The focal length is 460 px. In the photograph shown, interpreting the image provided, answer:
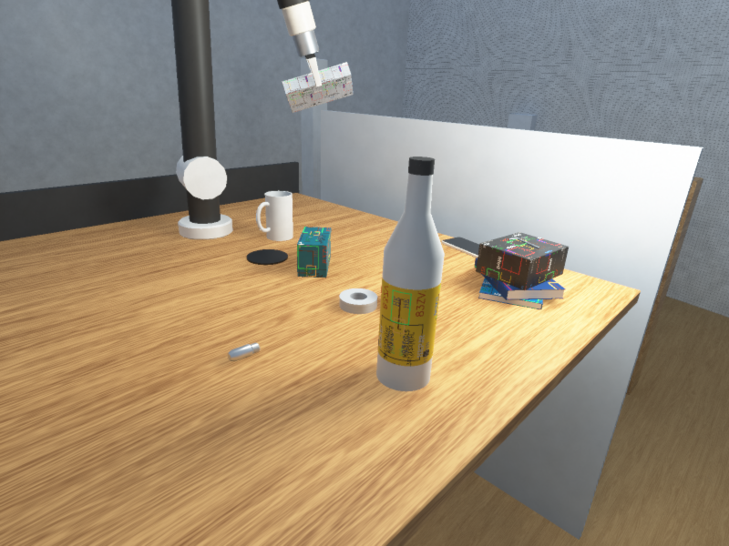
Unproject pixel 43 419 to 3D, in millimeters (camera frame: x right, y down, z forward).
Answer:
(-375, 172, 535)

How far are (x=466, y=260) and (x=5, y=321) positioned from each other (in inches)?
35.44

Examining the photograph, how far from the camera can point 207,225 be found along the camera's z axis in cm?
115.1

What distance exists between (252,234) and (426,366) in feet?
2.441

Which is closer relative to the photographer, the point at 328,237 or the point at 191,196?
the point at 328,237

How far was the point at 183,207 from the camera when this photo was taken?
1.386 meters

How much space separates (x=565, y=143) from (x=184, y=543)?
1.122 metres

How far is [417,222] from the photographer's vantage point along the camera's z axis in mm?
543

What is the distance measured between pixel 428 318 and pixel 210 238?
75.6 centimetres

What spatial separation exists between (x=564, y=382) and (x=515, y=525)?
50.2 centimetres

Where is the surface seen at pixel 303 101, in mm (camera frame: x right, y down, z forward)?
(-162, -460, 1225)

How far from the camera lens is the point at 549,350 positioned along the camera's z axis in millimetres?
725

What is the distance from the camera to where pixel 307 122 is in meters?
2.353

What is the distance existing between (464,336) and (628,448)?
1.422m

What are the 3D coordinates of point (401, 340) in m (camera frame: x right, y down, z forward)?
(0.047, 0.087, 0.585)

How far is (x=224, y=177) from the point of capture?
1128 mm

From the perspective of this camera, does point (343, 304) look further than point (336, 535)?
Yes

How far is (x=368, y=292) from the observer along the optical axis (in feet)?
2.805

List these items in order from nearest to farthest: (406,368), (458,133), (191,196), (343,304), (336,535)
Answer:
(336,535) → (406,368) → (343,304) → (191,196) → (458,133)

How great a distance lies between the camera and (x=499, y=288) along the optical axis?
2.913 feet

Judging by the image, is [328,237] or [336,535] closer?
[336,535]

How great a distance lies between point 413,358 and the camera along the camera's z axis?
1.948ft

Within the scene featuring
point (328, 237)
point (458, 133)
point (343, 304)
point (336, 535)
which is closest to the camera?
point (336, 535)
